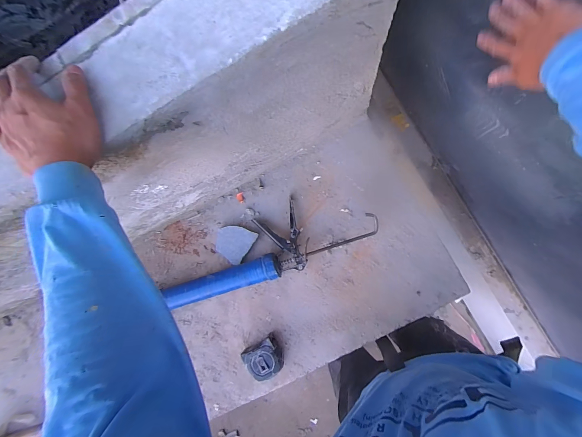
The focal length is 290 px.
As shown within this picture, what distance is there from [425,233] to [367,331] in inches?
10.20

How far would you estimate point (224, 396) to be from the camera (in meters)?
0.686

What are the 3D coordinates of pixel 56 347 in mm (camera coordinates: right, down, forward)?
(-195, 107, 239)

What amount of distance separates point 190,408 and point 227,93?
342 mm

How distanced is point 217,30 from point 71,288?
29.0 cm

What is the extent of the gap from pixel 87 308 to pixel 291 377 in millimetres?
538

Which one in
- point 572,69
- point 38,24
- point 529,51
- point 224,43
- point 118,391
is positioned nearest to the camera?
point 118,391

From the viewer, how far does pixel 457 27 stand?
589 mm

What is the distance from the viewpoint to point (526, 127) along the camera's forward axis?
566 millimetres

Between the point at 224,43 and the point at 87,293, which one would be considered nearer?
the point at 87,293

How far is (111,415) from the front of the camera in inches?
9.07

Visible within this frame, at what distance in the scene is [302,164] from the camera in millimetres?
695

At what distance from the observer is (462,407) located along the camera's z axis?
0.819ft

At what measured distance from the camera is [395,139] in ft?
3.323

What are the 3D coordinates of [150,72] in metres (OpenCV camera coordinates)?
(-0.153, -0.159, 0.312)

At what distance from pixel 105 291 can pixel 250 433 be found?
1483 mm

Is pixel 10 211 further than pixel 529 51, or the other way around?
pixel 529 51

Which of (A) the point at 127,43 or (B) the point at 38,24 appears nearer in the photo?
(A) the point at 127,43

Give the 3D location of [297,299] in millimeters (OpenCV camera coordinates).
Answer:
(15, 191, 680)

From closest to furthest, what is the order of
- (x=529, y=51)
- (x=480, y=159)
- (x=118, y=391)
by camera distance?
(x=118, y=391)
(x=529, y=51)
(x=480, y=159)

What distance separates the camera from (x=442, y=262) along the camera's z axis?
25.41 inches

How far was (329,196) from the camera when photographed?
2.249ft

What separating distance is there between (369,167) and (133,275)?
1.784ft
